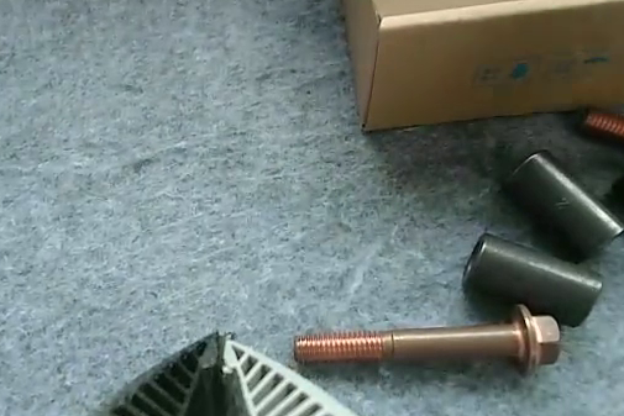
Input: An arm moving in from the image's left side grabs the first object it reaches horizontally. Which is it, the sleeve at (534, 280) or the lone bolt at (429, 340)?
1) the lone bolt
2) the sleeve
Output: 1)
Input: Which side edge, left or right, would the lone bolt at (429, 340) leave the frame through if it took the longest horizontal path out?
1) left
2) right
Output: 1)
